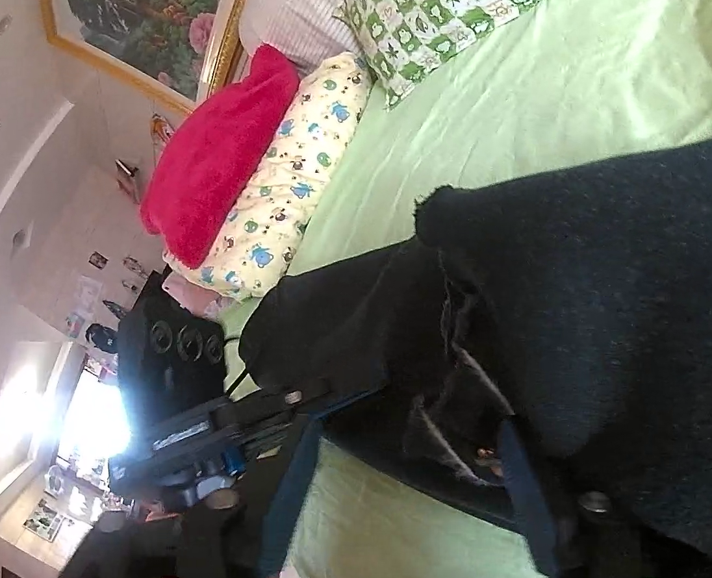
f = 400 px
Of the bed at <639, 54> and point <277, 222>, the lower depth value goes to the bed at <639, 54>.
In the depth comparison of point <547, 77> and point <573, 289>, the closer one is point <573, 289>.
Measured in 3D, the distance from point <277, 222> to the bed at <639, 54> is 56cm.
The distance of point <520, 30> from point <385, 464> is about 44cm.
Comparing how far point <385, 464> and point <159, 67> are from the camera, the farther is point <159, 67>.
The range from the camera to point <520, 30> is 35cm.
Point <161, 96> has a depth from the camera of 141cm.
